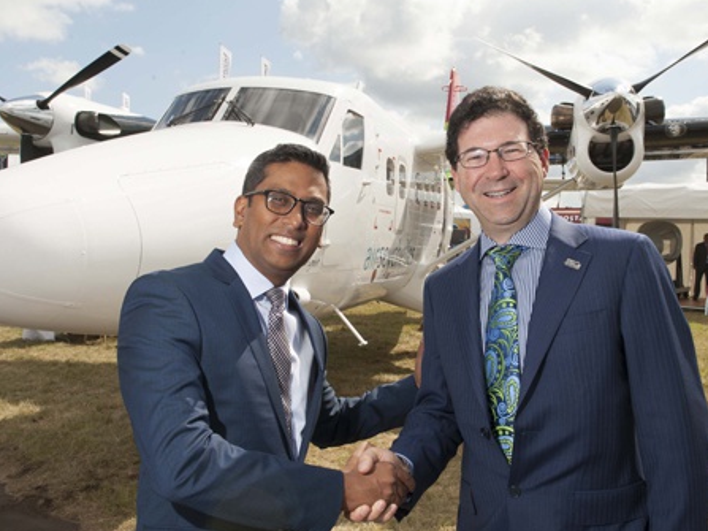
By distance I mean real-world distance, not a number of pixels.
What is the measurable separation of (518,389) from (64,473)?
494 cm

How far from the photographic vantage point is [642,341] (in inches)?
66.3

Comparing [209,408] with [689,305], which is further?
[689,305]

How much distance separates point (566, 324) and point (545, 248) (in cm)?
27

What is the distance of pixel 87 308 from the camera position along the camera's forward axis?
171 inches

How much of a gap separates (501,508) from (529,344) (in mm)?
476

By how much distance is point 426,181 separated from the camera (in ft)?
31.7

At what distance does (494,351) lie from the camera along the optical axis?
192cm

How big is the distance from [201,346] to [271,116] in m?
4.93

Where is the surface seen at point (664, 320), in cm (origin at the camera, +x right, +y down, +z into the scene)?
(82, 15, 168)

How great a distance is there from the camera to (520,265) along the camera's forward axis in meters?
1.97

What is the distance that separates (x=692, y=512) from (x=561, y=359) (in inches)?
19.8

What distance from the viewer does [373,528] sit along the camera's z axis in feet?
14.7

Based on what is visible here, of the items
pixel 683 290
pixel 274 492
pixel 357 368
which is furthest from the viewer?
pixel 683 290

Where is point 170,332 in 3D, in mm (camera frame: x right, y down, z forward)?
(-503, 183, 1852)

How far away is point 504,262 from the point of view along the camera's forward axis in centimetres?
199

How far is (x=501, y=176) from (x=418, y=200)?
24.0 feet

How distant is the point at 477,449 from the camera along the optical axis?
191 cm

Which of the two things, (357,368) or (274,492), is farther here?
(357,368)

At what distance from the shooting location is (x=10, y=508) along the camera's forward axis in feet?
16.6

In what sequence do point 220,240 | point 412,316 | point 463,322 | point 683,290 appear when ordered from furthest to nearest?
point 683,290, point 412,316, point 220,240, point 463,322

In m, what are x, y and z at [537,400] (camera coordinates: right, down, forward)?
(0.50, 0.37, 1.75)

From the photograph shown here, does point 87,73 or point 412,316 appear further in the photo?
point 412,316
